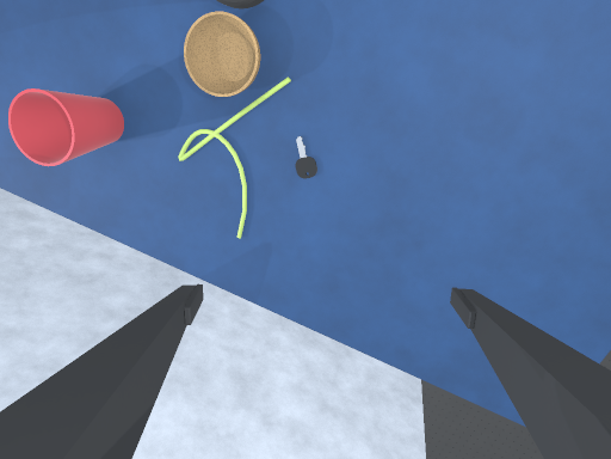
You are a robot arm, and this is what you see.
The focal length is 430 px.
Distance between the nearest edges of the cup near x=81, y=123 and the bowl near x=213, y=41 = 4.5 inches
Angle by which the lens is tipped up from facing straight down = 22 degrees
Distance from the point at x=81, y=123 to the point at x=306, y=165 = 9.4 inches
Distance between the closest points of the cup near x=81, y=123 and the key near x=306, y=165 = 8.5 inches
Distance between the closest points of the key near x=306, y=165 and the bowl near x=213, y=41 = 3.0 inches
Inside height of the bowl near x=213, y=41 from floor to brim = 1.2 inches
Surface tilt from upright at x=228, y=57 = 90 degrees
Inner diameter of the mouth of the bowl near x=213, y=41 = 3.0 inches
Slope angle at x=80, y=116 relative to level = 83 degrees
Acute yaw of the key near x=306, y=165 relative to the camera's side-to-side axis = 77 degrees
